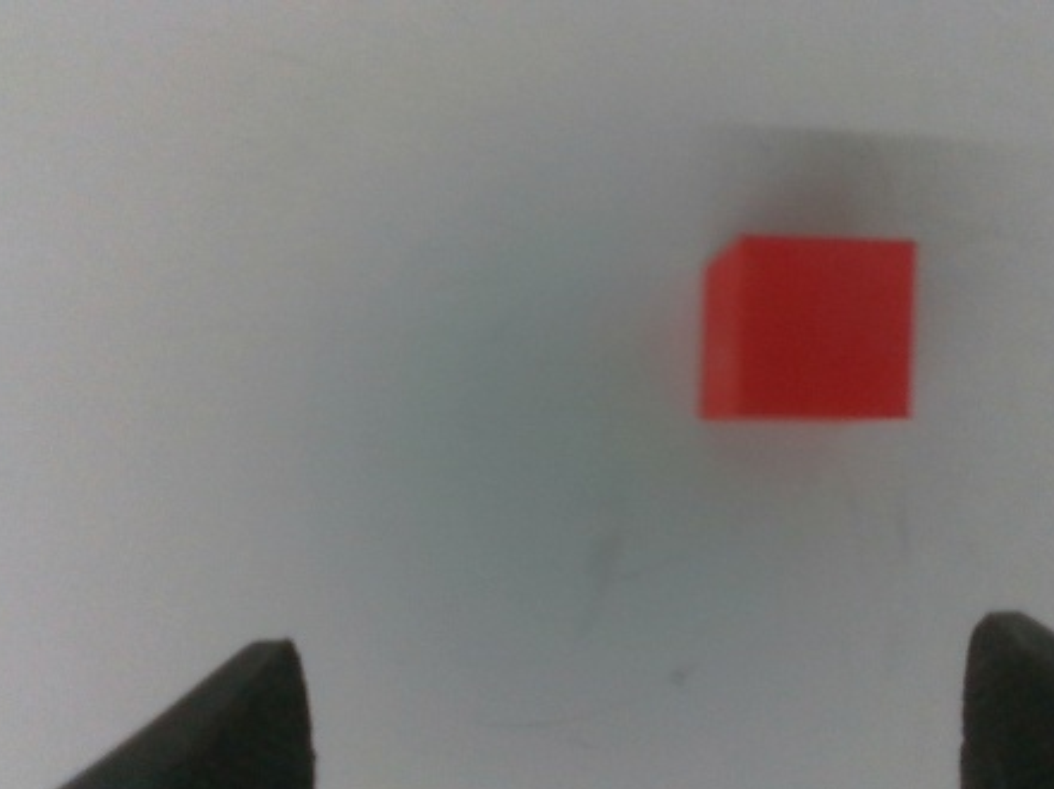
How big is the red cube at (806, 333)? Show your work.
Physical span ≈ 4.6 cm
Endpoints: (805, 419), (809, 238)
Span in the image = √((809 − 805)² + (419 − 238)²) = 181 px
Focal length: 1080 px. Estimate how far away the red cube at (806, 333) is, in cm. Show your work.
Depth = focal length × physical span / span in the image = 1080 × 4.6 / 181 = 27.4 cm
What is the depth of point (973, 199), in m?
0.340
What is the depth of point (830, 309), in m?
0.275
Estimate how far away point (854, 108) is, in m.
0.336
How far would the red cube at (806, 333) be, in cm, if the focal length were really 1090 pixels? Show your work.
Depth = focal length × physical span / span in the image = 1090 × 4.6 / 181 = 27.7 cm
